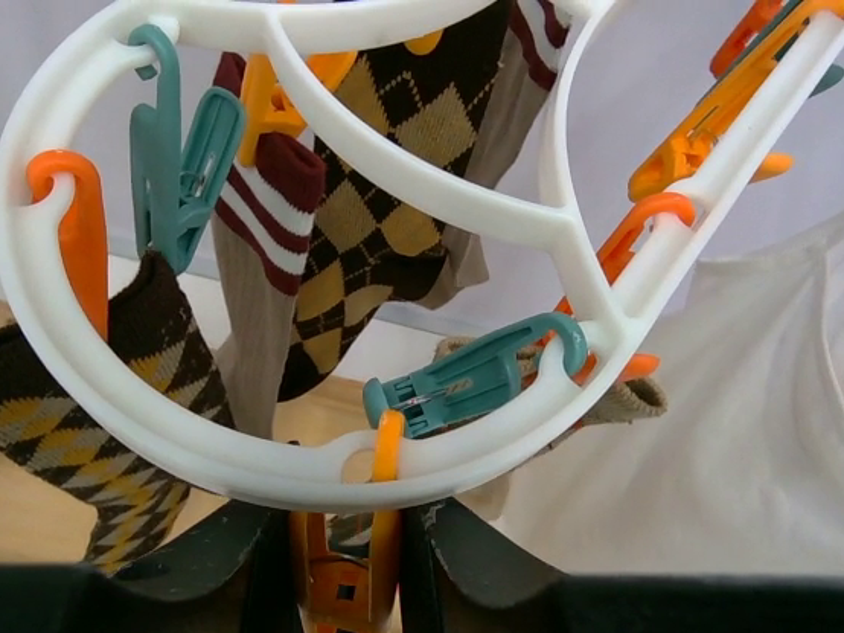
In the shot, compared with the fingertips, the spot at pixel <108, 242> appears higher.
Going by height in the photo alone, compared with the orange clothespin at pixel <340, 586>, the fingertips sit higher.
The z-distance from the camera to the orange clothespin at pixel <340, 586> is 111 millimeters.
